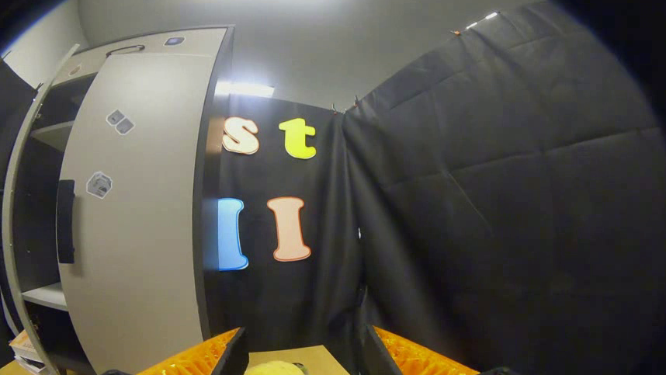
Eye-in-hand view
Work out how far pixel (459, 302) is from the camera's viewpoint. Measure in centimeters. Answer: Its depth is about 63.3 cm.
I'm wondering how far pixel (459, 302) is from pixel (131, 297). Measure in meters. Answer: Best guess: 0.849 m.
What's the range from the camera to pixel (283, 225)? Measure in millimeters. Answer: The depth is 982 mm.
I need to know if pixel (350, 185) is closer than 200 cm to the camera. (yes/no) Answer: Yes
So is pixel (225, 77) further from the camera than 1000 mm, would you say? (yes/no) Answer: No
